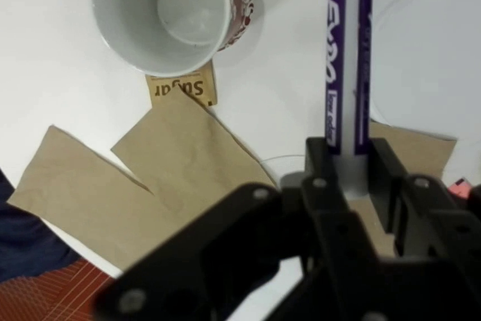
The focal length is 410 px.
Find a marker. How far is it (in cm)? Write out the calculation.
Location: (350, 16)
Endpoints: (327, 56), (370, 57)
Apparent span = sqrt((370 - 327)^2 + (57 - 56)^2) = 43 px
Real span ≈ 1.6 cm
Depth = focal length * real span / apparent span = 410 * 1.6 / 43 = 15.3 cm
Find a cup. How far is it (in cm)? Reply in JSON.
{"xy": [173, 7], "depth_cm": 34.9}
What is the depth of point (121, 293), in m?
0.084
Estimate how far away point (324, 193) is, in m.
0.122
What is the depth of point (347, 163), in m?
0.160
